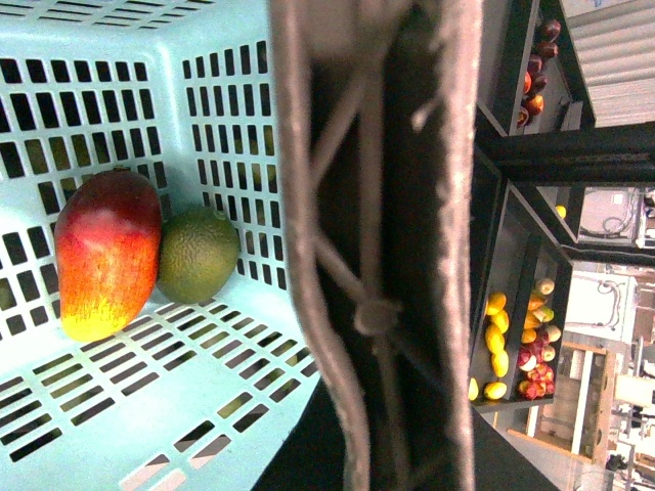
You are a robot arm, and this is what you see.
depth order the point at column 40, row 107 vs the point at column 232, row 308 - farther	The point at column 232, row 308.
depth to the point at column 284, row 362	11.0 inches.
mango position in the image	column 107, row 251
